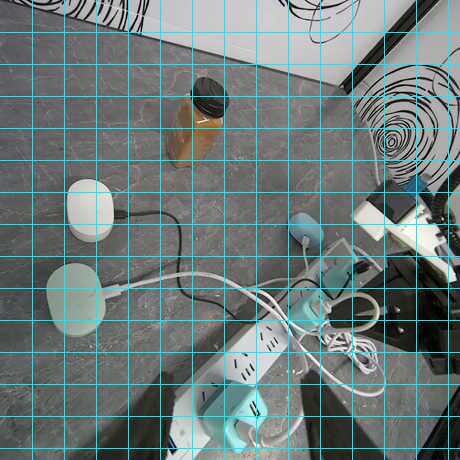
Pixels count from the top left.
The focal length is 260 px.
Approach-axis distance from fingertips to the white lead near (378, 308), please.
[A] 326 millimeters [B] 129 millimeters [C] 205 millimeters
B
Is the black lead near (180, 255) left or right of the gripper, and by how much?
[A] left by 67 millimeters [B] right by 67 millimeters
A
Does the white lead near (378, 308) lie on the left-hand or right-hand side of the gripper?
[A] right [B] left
A
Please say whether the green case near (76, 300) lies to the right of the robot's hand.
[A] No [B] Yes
A
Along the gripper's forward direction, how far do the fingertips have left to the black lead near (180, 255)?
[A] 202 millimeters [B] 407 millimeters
A
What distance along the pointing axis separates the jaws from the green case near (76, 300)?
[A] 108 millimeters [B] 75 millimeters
A
